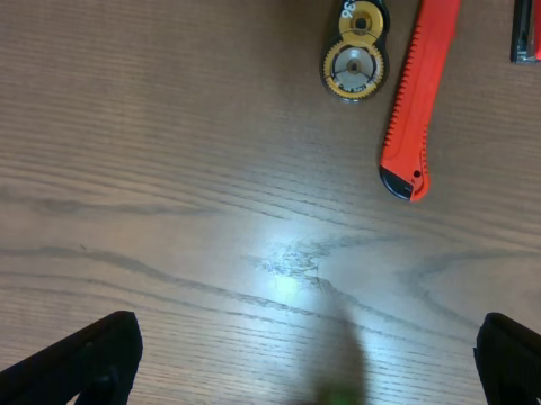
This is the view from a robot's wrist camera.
[request] What depth would a depth sensor at the camera report for pixel (424, 214)?
[reply] 10.5 in
[request] From the camera's point of view, which is nearer: pixel (228, 371) or pixel (498, 222)?
[reply] Pixel (498, 222)
[request] Between the orange utility knife at (417, 96) and pixel (378, 356), which is at greater depth?
[reply] Pixel (378, 356)
[request] depth from camera for pixel (232, 308)
[reply] 12.1 in
[request] Please report the distance between the lens and pixel (498, 52).
[reply] 9.3 in
